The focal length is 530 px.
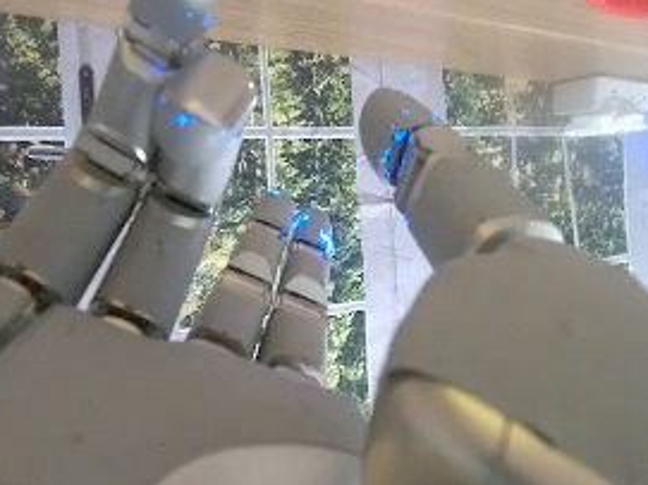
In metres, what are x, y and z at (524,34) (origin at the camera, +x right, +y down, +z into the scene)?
(0.207, -0.202, 0.565)

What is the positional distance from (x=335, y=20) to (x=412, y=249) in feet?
0.972

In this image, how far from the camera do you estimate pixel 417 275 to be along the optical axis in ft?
2.295

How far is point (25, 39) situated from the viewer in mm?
465

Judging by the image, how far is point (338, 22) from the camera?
1.684 ft

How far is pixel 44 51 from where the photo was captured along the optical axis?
1.552 feet

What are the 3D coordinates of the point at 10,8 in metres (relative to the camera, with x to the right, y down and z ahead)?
(-0.275, -0.190, 0.442)

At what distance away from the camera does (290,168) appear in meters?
0.607

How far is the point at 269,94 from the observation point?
590 millimetres

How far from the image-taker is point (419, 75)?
69.5 cm

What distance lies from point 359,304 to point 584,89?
0.445 m

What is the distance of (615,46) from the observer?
62.3 centimetres

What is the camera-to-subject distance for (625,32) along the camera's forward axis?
57.4 cm

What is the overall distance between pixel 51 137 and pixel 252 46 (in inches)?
8.96

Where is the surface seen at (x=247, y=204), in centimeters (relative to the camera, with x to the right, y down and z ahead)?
(-8.6, -4.0, 58.2)
